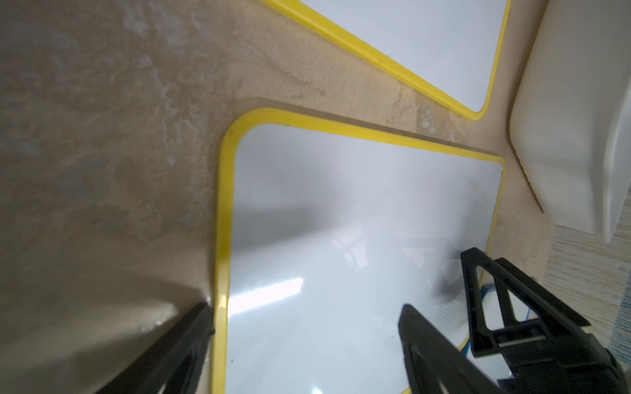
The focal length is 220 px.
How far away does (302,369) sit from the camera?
0.391 feet

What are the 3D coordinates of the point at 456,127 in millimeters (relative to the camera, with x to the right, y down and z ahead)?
(108, -43, 160)

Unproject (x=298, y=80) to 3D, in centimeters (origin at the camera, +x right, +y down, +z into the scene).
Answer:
(-0.4, -4.2, 8.9)

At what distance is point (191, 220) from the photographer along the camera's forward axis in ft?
0.24

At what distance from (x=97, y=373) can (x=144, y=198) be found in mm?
53

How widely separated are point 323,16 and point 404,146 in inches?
3.05

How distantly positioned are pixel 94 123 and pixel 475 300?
0.27 m

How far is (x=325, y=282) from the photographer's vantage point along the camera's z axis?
11.6 cm

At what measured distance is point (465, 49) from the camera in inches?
5.76

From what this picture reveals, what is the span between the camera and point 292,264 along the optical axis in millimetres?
102

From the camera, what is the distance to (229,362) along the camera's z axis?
94mm

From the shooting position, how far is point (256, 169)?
0.282ft

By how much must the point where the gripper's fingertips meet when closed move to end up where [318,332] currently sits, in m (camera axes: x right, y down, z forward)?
(0.006, 0.021, 0.025)

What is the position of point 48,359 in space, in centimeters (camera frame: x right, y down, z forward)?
(-7.3, 4.4, 6.2)

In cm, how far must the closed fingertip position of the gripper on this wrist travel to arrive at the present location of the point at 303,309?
1.6

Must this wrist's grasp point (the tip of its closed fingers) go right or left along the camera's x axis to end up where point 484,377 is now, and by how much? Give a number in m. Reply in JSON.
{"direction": "right", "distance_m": 0.048}

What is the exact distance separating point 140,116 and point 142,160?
1.2 centimetres

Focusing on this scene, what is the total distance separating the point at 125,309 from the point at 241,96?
75 millimetres

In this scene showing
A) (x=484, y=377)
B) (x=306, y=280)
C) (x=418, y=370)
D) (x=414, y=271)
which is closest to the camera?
(x=484, y=377)

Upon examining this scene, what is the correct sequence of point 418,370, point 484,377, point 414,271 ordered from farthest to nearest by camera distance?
1. point 414,271
2. point 418,370
3. point 484,377

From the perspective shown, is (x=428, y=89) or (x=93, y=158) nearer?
(x=93, y=158)

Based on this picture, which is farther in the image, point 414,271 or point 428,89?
point 414,271

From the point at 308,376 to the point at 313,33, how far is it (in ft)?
0.52

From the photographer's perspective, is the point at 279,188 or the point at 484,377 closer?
the point at 484,377

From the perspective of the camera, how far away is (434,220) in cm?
16.3

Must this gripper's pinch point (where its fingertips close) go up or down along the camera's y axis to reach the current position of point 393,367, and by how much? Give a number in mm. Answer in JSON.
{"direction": "down", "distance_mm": 75}

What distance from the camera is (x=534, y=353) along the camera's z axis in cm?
15.9
